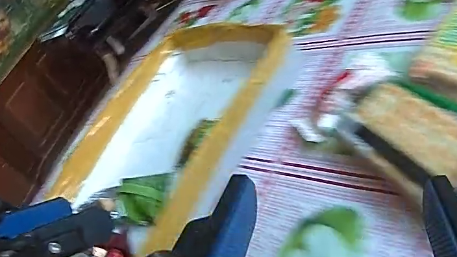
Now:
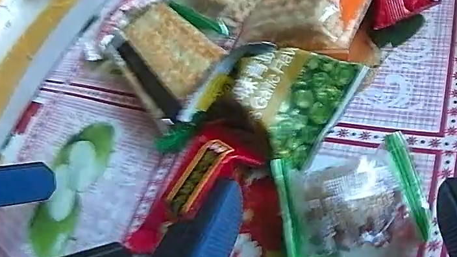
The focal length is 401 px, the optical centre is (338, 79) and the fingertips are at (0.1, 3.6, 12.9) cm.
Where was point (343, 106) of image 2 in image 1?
out of view
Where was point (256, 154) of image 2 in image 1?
out of view
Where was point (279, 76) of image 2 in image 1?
out of view
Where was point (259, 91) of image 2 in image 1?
out of view
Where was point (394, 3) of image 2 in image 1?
out of view
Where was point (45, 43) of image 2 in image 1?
[244, 121]
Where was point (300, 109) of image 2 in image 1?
out of view
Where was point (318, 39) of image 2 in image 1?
out of view
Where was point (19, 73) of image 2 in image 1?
[218, 152]
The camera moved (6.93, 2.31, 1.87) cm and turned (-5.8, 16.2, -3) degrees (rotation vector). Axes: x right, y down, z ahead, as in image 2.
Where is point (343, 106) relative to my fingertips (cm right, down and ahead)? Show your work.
In image 1: out of view, so can't triangulate
Estimated depth: about 14.9 cm
Right of the camera = (x - centre x) * depth / focal length = (343 - 338) * 14.9 / 401 = 0.2 cm
Down from the camera = (y - centre y) * depth / focal length = (106 - 79) * 14.9 / 401 = 1.0 cm
Offset = (right, down, depth) - fingertips = (0.2, 1.0, 14.9) - (0.1, 3.6, 12.9) = (0.1, -2.6, 2.0) cm
Would the fingertips close on that exact spot? no
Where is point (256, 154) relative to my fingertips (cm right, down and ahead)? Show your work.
In image 1: out of view, so can't triangulate
Estimated depth: about 15.0 cm
Right of the camera: about -3.2 cm
Down from the camera: about 2.9 cm
Offset = (right, down, depth) - fingertips = (-3.2, 2.9, 15.0) - (0.1, 3.6, 12.9) = (-3.3, -0.7, 2.1) cm
Would the fingertips close on that exact spot? no
